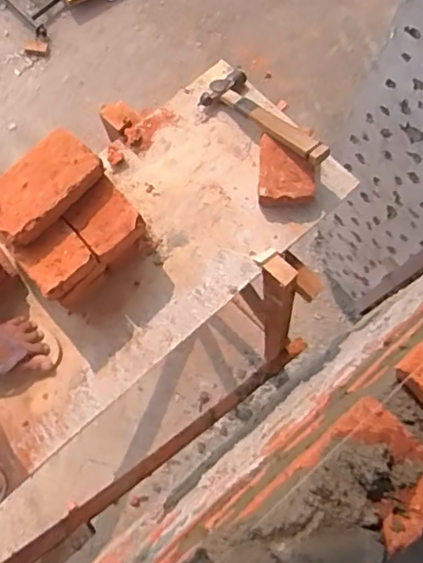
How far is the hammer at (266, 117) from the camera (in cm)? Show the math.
Opposite edges: (207, 85), (329, 150)
True size parallel to the image plane ~ 27.1 cm
Size in the image = sqrt((329 - 207)**2 + (150 - 85)**2) = 138 px
Focal length ~ 580 px
Depth = focal length * true size / size in the image = 580 * 27.1 / 138 = 113.9 cm
